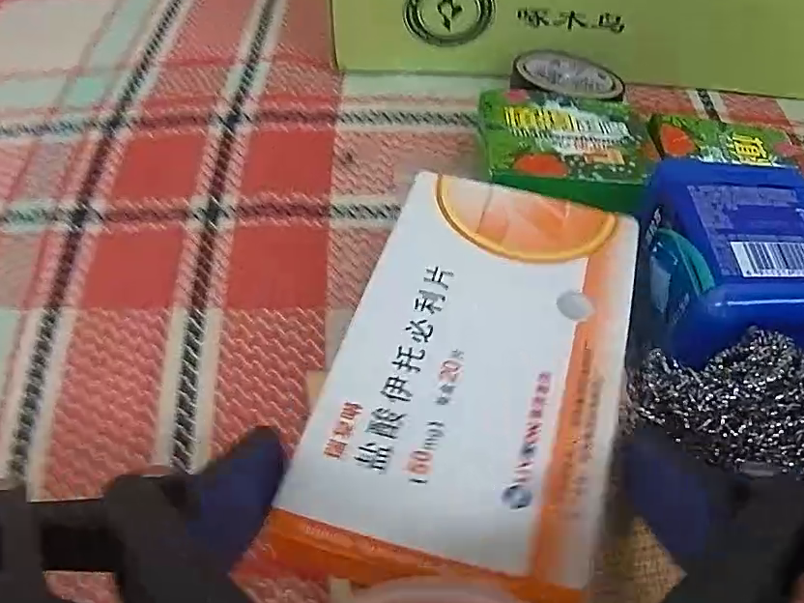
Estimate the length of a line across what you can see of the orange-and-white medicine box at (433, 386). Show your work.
Physical size ~ 6.5 cm
Opposite edges: (330, 365), (616, 424)
Size in the image = sqrt((616 - 330)**2 + (424 - 365)**2) = 292 px
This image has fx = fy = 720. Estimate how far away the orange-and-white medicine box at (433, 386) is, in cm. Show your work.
Depth = focal length * physical size / size in the image = 720 * 6.5 / 292 = 16.0 cm
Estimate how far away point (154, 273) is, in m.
0.220
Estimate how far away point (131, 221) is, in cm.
23.3
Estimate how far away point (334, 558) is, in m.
0.131
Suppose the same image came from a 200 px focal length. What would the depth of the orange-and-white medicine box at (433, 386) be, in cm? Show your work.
Depth = focal length * physical size / size in the image = 200 * 6.5 / 292 = 4.5 cm
